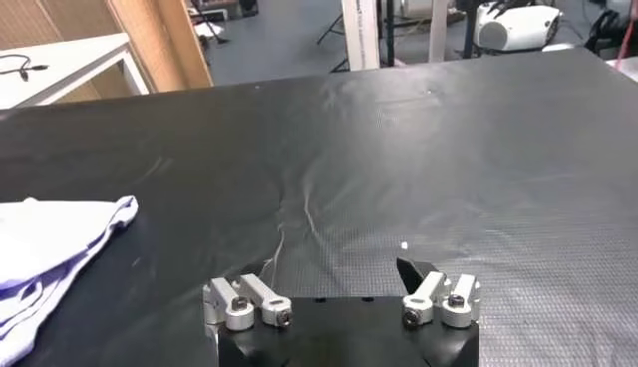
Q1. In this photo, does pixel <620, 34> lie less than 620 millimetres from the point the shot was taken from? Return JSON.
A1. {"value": false}

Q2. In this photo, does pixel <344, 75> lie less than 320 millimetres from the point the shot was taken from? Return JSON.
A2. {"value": false}

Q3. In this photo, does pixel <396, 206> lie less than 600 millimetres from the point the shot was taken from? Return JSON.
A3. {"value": true}

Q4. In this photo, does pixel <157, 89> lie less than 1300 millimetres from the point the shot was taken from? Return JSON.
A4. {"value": false}

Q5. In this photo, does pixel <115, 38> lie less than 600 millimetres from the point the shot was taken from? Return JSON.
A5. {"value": false}

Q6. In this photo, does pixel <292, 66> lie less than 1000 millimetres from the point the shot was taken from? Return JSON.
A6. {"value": false}

